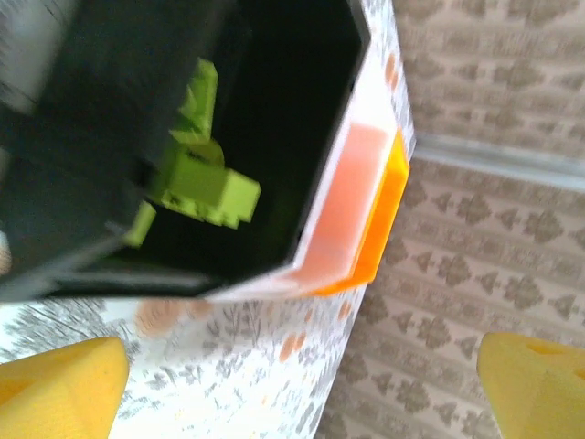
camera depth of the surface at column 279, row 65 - 22 centimetres
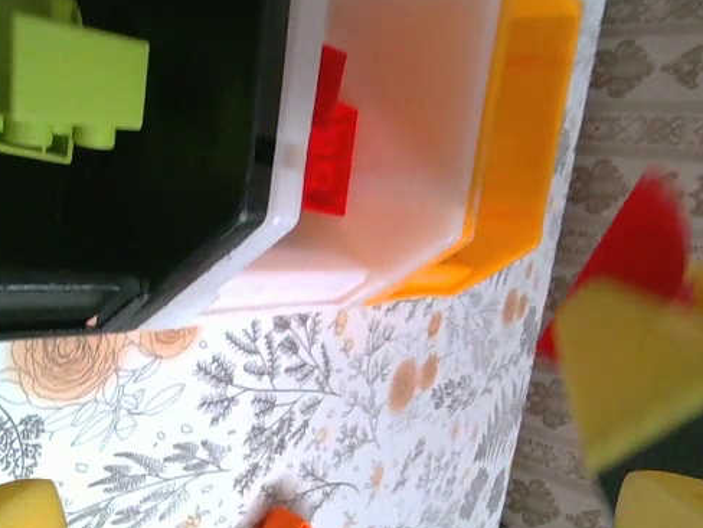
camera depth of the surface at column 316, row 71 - 14 centimetres
